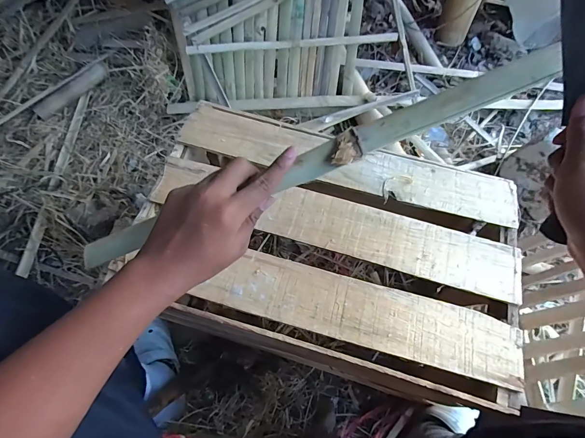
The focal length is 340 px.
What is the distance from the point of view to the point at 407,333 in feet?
1.555

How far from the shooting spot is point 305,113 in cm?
98.9

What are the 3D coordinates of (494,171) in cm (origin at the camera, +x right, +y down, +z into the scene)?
(54.5, -12.7, 92.0)

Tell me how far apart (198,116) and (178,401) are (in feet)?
1.881

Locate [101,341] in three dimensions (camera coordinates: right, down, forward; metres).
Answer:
(-0.161, 0.103, 0.288)

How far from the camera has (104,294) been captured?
11.67 inches

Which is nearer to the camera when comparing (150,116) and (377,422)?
(377,422)

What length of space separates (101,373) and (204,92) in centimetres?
86.2

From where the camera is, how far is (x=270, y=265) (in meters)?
0.511

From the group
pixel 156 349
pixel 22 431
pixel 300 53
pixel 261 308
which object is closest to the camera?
pixel 22 431

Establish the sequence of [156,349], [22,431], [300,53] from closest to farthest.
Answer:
1. [22,431]
2. [156,349]
3. [300,53]

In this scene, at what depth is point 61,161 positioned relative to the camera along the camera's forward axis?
0.920 meters

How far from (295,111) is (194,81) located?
299 mm

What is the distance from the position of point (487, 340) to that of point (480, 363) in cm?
3.5

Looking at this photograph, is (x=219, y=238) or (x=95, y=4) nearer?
(x=219, y=238)

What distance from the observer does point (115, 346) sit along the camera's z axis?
296 mm

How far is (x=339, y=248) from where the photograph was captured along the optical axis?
526 millimetres

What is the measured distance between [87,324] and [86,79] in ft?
3.234

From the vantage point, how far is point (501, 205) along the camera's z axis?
56.9cm

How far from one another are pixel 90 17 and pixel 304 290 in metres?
1.088

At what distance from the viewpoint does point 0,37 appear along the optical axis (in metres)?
1.002

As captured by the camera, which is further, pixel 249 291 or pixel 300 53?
pixel 300 53

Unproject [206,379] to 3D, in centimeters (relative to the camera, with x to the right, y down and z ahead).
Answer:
(-18.9, 35.2, 74.7)
